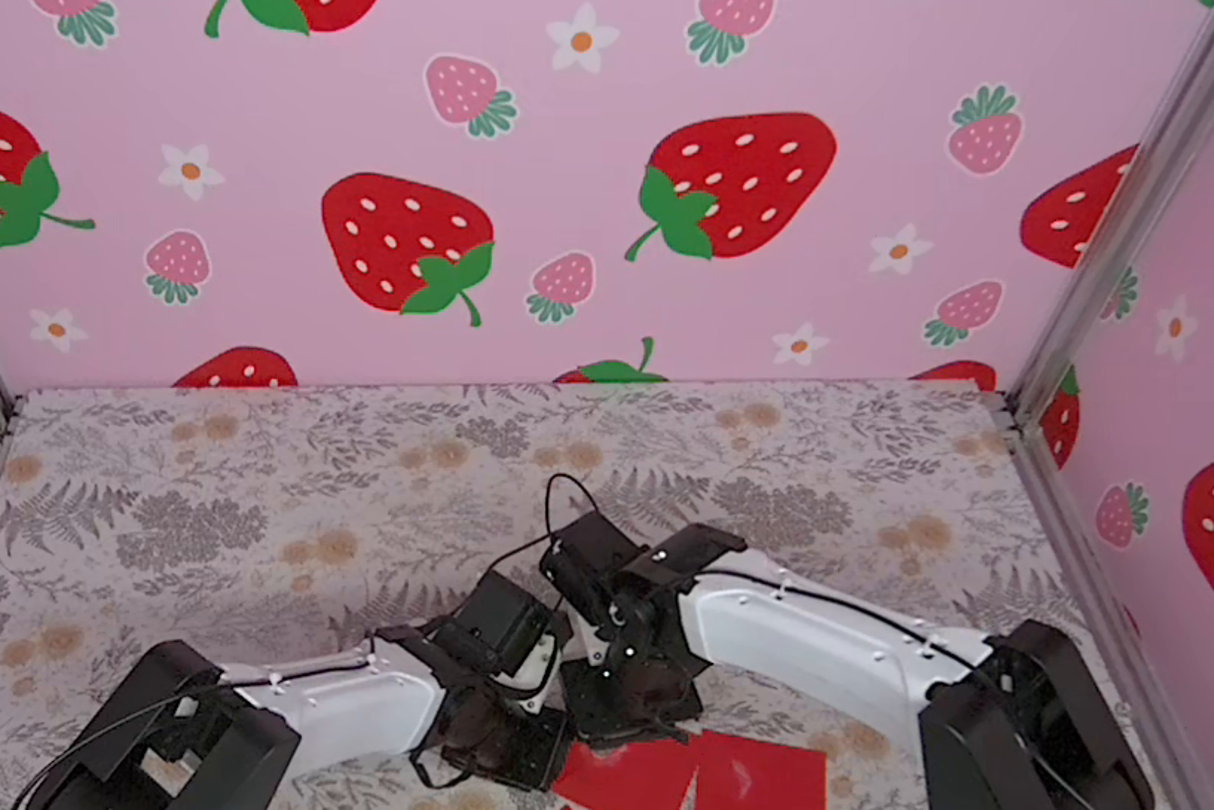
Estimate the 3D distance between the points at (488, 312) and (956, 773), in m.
0.786
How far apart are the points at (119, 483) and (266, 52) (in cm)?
47.4
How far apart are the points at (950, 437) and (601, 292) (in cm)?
42.9
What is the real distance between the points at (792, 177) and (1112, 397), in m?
0.441
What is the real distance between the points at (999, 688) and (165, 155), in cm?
85.4
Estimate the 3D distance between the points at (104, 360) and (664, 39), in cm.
68.9
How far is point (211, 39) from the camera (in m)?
0.956
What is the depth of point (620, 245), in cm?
112.6
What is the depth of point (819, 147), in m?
1.038
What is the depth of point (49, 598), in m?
1.074
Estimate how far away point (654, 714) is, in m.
0.822
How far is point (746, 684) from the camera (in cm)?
101.2
